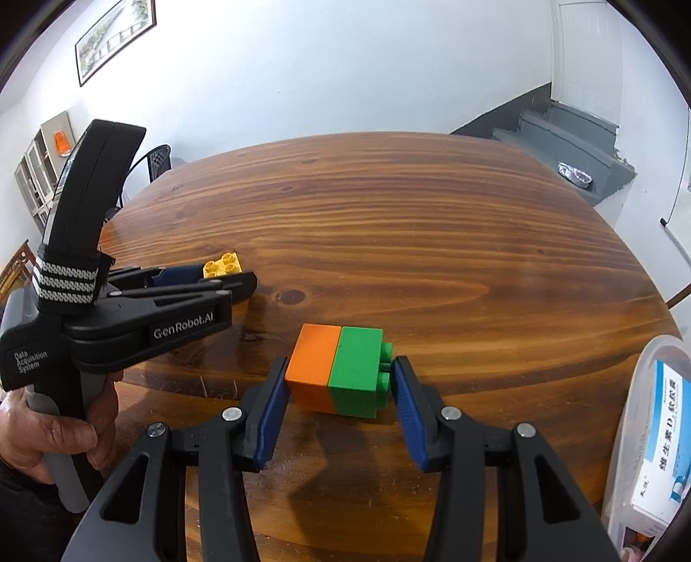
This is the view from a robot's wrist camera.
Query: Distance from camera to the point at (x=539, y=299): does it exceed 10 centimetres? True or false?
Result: True.
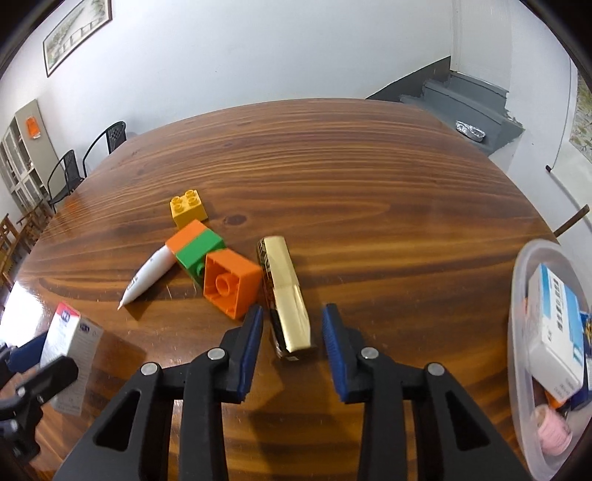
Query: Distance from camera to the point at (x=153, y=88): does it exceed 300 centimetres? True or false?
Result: False.
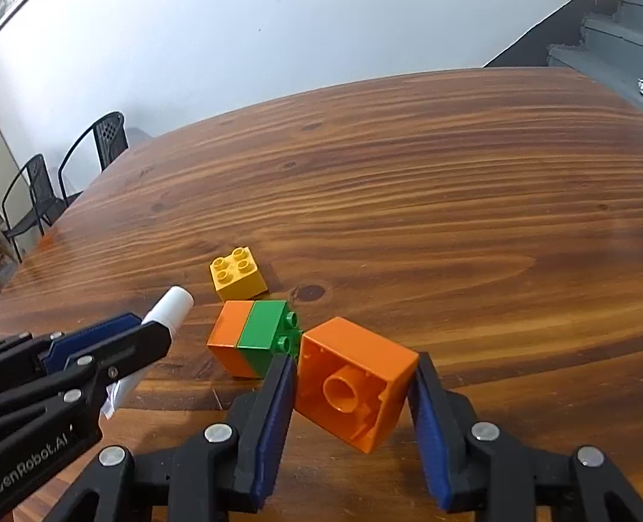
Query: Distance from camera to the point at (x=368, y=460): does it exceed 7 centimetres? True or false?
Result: True.
